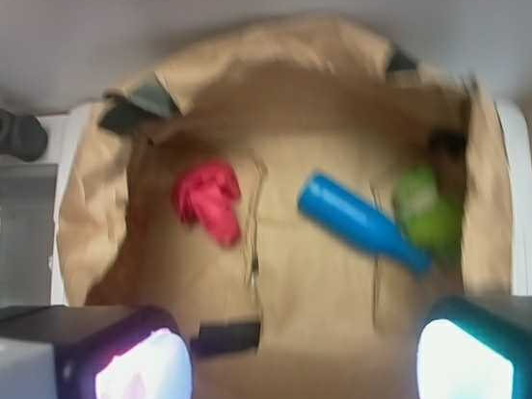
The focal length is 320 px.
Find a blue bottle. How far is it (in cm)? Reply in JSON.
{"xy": [324, 200], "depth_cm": 25.5}
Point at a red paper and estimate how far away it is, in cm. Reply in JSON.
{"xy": [206, 191], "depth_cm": 23.5}
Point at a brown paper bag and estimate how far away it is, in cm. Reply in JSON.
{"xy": [324, 328], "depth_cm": 25.8}
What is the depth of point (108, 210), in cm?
16.1
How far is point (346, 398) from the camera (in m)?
0.245
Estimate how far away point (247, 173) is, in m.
0.279
